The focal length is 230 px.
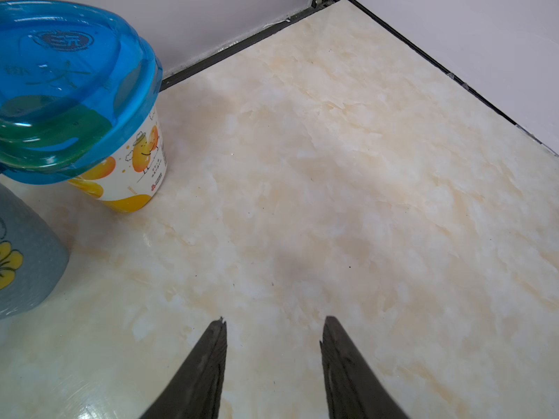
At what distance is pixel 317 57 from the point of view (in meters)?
0.319

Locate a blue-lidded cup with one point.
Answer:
[41, 83]

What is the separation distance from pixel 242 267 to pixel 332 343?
12.4cm

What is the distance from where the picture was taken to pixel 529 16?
0.309m

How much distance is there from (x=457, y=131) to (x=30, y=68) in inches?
16.29

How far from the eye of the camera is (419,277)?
22.6 centimetres

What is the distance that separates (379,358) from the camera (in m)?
0.193

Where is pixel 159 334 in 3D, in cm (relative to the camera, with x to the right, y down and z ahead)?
(-8.6, 8.4, 16.8)

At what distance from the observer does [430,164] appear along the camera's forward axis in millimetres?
285

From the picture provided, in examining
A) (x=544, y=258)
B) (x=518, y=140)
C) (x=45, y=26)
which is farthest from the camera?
(x=518, y=140)

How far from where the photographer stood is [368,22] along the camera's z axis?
1.247ft

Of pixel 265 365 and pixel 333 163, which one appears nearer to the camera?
pixel 265 365

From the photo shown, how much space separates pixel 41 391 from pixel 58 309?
1.74 inches

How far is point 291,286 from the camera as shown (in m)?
0.199

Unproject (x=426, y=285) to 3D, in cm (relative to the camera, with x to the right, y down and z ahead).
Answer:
(13.5, 6.6, 22.5)

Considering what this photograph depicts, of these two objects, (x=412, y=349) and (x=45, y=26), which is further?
(x=412, y=349)

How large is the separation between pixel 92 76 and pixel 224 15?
28.6cm

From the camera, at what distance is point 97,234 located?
0.599 feet
